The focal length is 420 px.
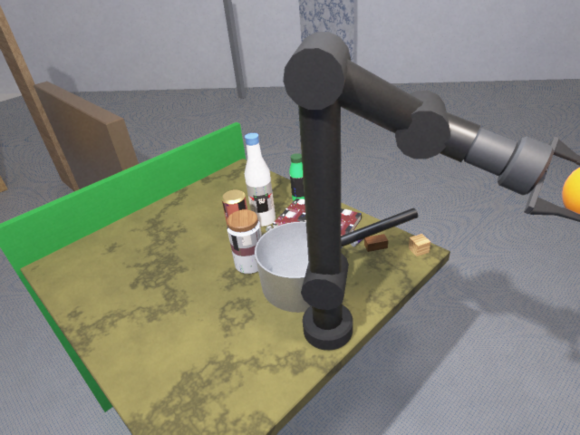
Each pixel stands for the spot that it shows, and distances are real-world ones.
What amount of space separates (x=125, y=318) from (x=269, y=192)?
16.55 inches

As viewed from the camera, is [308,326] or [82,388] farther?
[82,388]

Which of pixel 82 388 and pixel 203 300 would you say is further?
pixel 82 388

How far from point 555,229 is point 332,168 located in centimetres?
176.9

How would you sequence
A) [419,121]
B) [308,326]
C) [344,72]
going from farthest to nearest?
[308,326] → [419,121] → [344,72]

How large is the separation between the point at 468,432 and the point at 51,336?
4.954ft

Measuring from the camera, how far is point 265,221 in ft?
3.419

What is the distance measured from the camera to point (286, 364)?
717 millimetres

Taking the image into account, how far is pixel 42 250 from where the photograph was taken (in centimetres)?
101.2

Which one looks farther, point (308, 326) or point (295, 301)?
point (295, 301)

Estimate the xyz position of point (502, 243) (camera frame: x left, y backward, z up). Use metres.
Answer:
(-0.938, -1.843, -0.114)

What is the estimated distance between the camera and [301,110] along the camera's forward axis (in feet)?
1.667

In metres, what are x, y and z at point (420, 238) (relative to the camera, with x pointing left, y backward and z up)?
(-0.285, -0.909, -0.046)

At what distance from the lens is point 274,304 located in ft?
2.714

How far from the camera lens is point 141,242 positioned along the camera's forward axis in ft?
3.398

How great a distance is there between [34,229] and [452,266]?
1505mm

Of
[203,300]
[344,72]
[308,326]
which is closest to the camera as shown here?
[344,72]

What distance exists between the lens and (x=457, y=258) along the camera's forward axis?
1788 millimetres

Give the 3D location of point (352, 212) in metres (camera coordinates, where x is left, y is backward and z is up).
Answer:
(-0.154, -1.033, 0.012)

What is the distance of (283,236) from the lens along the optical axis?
0.900 meters

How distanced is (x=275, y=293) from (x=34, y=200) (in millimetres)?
2276

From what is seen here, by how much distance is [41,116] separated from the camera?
2241mm

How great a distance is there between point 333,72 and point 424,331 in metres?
1.266
